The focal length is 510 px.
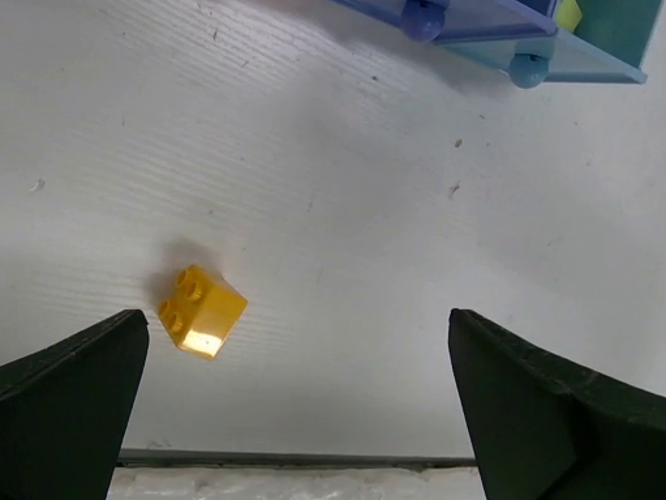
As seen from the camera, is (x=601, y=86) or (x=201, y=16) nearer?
(x=201, y=16)

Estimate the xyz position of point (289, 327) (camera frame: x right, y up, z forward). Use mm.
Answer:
(-24, -42, 277)

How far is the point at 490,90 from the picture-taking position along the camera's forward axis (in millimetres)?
306

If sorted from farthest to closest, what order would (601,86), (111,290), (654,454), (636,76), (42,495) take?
(601,86), (636,76), (111,290), (42,495), (654,454)

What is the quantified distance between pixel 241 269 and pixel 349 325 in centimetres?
8.0

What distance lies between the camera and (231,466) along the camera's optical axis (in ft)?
0.93

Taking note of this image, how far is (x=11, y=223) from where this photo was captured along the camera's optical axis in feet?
0.64

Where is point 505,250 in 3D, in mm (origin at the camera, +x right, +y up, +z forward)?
(117, 0, 352)

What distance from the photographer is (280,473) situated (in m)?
0.30

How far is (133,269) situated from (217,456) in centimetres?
12.4

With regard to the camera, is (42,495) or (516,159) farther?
(516,159)

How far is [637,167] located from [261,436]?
348mm

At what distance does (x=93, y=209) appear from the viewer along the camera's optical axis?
0.21m

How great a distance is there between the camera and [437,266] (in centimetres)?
32.2

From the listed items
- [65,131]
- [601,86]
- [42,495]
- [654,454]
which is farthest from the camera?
[601,86]

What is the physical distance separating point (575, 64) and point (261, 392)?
0.23m

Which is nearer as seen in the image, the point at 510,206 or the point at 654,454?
the point at 654,454

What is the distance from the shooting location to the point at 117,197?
0.21m

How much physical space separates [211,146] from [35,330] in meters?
0.11

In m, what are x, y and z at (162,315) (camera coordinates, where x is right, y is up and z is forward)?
(-0.077, -0.030, 0.227)

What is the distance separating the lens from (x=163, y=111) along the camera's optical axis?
21.4 centimetres

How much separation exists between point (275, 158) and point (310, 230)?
1.68 inches

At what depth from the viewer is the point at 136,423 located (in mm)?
245
